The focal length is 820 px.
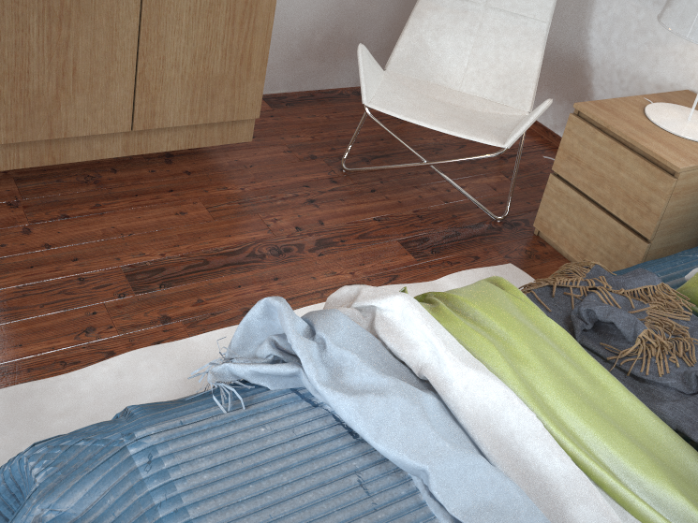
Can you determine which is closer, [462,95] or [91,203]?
[91,203]

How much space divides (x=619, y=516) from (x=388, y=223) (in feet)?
4.73

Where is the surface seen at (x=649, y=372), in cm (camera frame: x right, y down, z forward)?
(64, 23, 179)

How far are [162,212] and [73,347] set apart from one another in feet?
2.08

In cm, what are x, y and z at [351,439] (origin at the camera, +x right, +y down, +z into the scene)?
(1, 32, 159)

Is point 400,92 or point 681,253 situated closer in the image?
point 681,253

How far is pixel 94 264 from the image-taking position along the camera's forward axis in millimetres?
2330

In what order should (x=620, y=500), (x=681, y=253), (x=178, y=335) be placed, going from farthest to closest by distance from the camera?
(x=681, y=253) → (x=178, y=335) → (x=620, y=500)

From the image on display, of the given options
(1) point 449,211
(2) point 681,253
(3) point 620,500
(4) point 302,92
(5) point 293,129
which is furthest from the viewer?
(4) point 302,92

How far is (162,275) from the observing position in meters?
2.34

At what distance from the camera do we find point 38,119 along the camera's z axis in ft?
7.64

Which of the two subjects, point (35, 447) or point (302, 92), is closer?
point (35, 447)

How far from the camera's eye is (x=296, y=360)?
1.68 m

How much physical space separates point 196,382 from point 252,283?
45 cm

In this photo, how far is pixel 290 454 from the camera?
1.54 metres

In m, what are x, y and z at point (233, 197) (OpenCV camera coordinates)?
(-0.38, -0.21, 2.73)

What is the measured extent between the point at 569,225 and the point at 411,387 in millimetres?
1330

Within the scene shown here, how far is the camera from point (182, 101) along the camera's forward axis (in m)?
2.54

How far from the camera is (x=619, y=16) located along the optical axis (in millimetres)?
3096

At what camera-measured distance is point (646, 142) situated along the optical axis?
2.42 m

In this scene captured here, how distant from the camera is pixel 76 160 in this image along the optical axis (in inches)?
98.8

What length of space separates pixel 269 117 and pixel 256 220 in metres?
0.75

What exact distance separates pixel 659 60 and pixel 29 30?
7.26 ft
